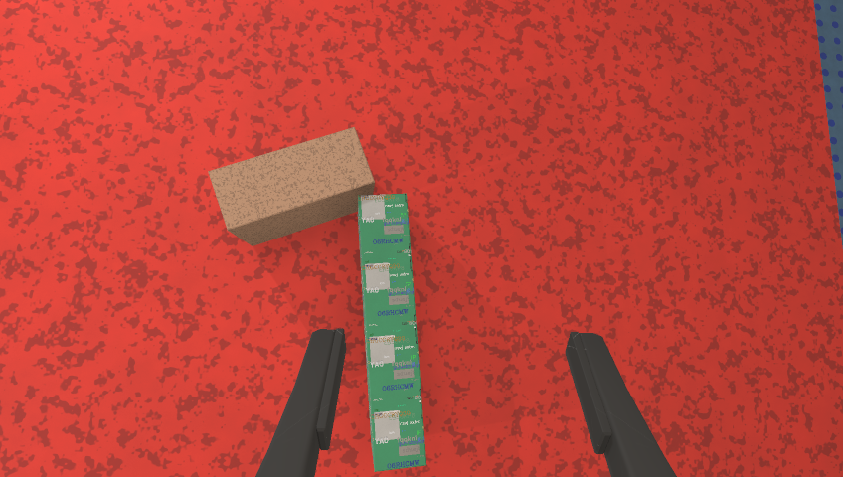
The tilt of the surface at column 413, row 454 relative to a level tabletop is 0 deg.
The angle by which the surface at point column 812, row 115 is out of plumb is 90 deg.
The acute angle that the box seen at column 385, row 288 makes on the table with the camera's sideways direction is 86 deg.
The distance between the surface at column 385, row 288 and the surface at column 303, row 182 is 11 centimetres.
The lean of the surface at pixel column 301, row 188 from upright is 90 deg.
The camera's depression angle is 78 deg.
